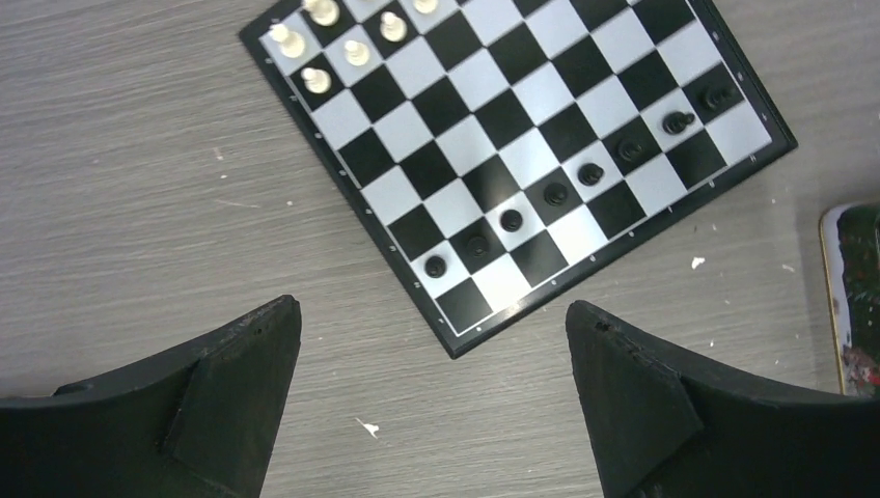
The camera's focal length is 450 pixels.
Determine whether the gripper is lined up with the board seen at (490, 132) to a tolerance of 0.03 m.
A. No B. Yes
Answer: A
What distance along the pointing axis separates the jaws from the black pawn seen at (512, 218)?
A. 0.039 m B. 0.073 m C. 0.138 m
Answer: C
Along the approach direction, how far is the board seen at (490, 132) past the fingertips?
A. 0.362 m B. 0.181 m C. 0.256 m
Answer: B
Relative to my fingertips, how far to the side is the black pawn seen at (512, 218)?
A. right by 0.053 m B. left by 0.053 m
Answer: A
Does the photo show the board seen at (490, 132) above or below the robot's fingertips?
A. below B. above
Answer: B
